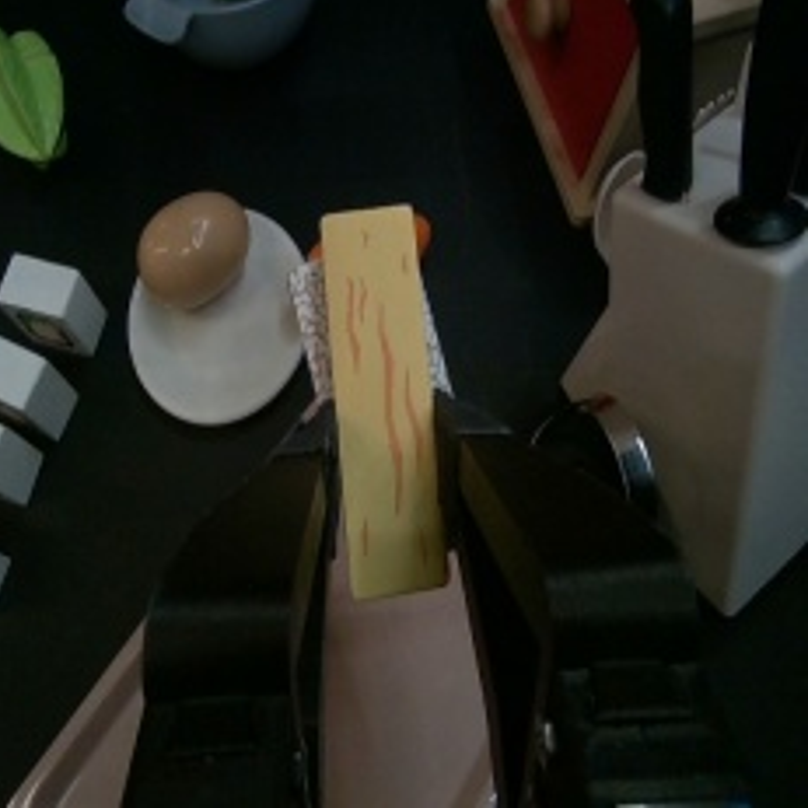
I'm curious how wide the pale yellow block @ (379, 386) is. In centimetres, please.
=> 2.2
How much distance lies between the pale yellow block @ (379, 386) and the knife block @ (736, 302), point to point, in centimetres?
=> 13.6
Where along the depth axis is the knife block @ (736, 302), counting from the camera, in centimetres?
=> 18.5
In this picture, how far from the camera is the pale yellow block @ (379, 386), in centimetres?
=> 13.1
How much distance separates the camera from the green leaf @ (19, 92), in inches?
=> 12.3
